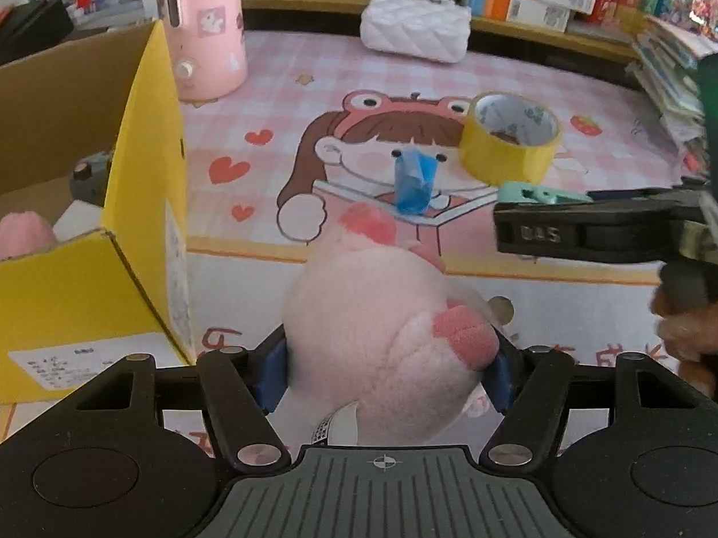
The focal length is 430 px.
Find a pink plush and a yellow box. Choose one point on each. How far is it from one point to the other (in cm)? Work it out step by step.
Pink plush: at (385, 347), depth ≈ 10.9 cm
Yellow box: at (144, 198), depth ≈ 17.3 cm
Difference across the image ≈ 11.9 cm
Depth difference = 17.3 − 10.9 = 6.4 cm
Straight-line distance = √(difference across the image² + depth difference²) = √(11.9² + 6.4²) = 13.5 cm
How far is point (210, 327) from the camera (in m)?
0.226
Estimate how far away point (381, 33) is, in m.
0.449
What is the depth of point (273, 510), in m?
0.048
